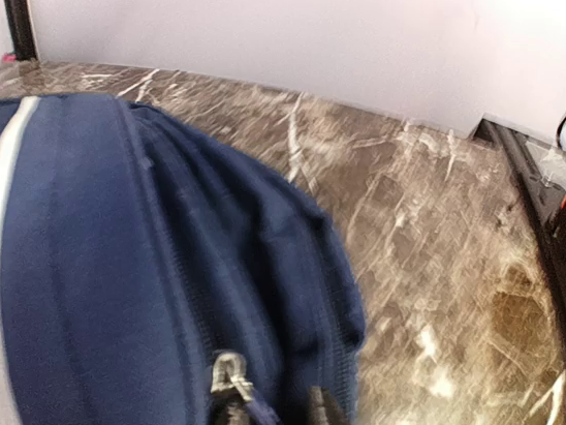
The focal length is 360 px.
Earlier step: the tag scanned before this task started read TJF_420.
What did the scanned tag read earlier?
TJF_420
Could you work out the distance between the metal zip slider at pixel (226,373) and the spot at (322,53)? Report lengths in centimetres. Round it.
40cm
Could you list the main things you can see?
Blue fabric bag-like item, zip pull, marbled surface, pale wall, dark frame pieces
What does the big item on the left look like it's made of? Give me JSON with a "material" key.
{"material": "fabric"}
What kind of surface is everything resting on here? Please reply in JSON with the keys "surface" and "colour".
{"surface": "marble-patterned tabletop", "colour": "brown with white veins"}
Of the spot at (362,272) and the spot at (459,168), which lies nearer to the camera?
The spot at (362,272)
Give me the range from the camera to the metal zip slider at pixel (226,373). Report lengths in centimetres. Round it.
10cm
